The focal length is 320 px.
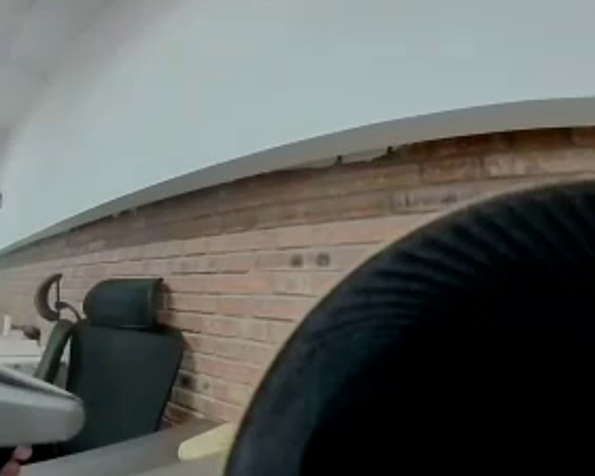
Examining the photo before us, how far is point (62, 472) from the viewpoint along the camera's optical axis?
1.401 feet

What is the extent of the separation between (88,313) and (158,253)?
340 millimetres

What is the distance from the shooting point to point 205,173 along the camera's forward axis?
2.767 ft

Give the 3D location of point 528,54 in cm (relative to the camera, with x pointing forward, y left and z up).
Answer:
(43.3, -37.1, 31.6)

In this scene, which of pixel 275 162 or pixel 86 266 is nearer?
pixel 275 162

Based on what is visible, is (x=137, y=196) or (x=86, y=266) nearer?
(x=137, y=196)

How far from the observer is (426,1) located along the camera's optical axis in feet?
1.829

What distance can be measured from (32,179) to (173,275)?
5.900ft

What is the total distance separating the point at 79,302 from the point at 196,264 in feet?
3.138

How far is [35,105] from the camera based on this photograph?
8.324ft

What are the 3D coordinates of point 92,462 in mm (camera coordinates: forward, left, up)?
(487, 422, -434)

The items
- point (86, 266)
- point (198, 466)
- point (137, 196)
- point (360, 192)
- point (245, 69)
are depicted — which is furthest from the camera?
point (86, 266)

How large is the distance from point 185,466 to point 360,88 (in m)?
0.814

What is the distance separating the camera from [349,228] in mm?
703

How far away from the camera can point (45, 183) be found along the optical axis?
1691 millimetres

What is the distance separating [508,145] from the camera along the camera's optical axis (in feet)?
1.815

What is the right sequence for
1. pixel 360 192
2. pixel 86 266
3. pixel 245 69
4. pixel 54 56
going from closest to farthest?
1. pixel 360 192
2. pixel 245 69
3. pixel 86 266
4. pixel 54 56

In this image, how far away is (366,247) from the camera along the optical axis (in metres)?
0.671

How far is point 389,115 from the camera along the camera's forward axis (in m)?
0.549

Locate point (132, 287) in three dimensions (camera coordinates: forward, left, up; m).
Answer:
(0.954, 0.526, -0.148)

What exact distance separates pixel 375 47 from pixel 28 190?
249.4cm

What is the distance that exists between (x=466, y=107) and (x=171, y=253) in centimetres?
93.2
